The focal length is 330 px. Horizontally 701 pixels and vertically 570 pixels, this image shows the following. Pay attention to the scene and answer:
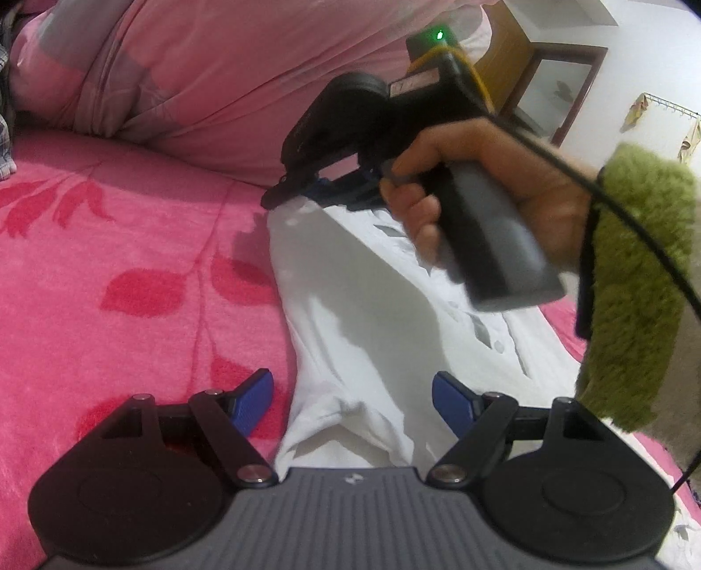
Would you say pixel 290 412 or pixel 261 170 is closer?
pixel 290 412

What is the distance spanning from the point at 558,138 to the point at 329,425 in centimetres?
228.1

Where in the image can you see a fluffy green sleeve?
[637, 285]

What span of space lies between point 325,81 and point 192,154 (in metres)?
0.16

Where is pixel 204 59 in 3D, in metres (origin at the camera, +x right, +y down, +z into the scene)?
(-0.121, -0.190, 0.208)

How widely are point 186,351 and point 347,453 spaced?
0.09 m

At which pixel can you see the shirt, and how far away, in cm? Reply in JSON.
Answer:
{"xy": [363, 334], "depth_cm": 19.0}

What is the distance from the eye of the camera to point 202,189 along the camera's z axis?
0.28 m

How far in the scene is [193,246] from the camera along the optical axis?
0.678ft

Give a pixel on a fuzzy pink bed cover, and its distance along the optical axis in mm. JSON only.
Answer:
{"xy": [129, 263], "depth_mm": 162}

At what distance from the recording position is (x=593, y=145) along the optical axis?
4.597ft

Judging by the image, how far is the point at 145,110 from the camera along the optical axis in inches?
9.81

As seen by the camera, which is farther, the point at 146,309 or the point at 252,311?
the point at 252,311

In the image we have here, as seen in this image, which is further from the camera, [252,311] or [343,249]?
[343,249]

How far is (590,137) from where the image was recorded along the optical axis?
1425 mm

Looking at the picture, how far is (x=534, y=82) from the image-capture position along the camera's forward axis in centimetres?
199.7

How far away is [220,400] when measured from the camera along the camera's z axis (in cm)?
9.6

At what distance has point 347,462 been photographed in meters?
0.12

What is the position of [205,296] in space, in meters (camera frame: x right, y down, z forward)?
(-0.082, 0.006, 0.174)

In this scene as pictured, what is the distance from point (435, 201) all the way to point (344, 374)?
100mm
